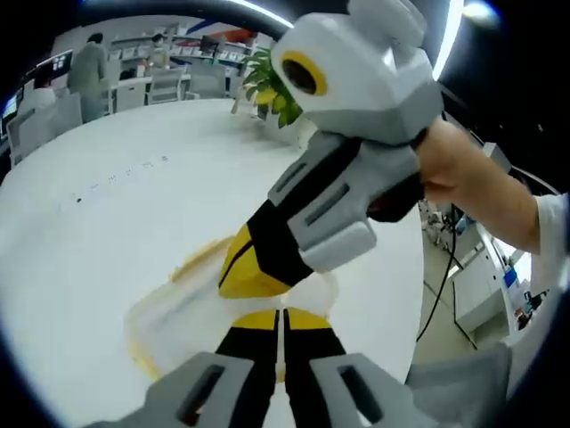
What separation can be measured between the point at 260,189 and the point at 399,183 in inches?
12.20

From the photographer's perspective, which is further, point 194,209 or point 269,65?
point 269,65

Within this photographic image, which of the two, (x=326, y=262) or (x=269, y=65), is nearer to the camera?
(x=326, y=262)

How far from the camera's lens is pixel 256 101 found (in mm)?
410

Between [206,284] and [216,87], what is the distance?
2.630 meters

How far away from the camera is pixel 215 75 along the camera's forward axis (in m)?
1.852

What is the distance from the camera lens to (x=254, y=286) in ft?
0.312

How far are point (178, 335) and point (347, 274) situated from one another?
250mm

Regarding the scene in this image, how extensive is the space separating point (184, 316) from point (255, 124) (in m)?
0.695

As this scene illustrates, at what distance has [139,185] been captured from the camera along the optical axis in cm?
26.3

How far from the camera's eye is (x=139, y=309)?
0.143 m

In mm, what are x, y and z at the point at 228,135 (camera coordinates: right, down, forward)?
(-161, -261, 512)

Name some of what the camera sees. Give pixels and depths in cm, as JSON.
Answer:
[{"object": "plant", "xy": [267, 86], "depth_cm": 40.9}]

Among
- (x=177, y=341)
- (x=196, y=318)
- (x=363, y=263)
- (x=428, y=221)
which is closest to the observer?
(x=177, y=341)

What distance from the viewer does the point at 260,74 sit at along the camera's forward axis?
42.4cm

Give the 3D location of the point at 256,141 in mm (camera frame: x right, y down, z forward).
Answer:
(-77, -241, 529)

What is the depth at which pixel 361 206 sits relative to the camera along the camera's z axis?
6.8 centimetres

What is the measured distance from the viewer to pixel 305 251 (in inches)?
3.06
